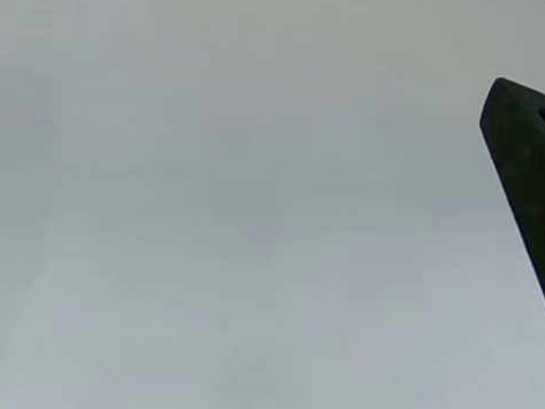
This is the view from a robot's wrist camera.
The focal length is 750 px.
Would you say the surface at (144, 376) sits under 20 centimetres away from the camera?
No.

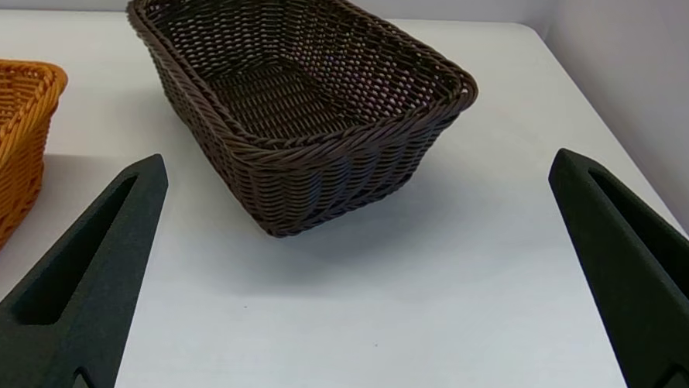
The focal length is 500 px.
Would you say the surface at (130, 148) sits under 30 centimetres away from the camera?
No.

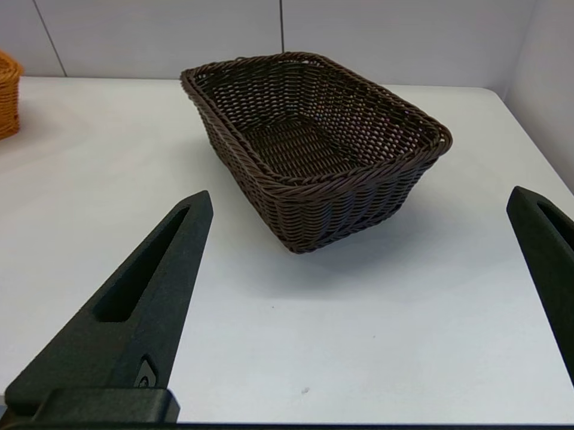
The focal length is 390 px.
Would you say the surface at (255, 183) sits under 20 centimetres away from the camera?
No.

